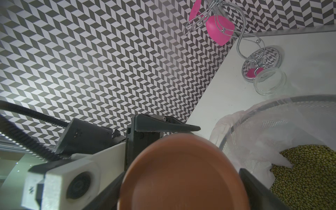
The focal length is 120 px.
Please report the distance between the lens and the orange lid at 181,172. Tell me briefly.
That's 75 mm.
